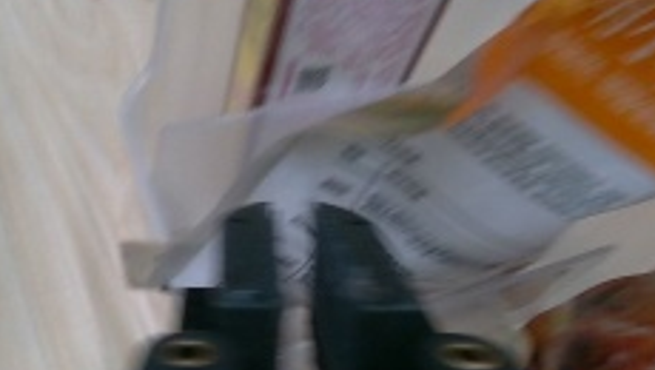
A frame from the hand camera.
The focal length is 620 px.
> At what distance from the camera does point 81,15 appear?
29.8 cm
> depth of point 129,86
27.9 cm
> How much further from the camera does point 496,15 appear to be than point 465,368?
17.6 cm
> What's the z-distance of point 72,274 from the camera?
21.7 cm
> Need depth of point 146,271 from the camera.
22.7 cm
> is the camera less than 10 cm away from point 197,118
No
> What's the straight distance from point 129,86 over to point 496,15?
15.8 cm
> Distance between point 81,15 and point 197,118 please
11.9 cm
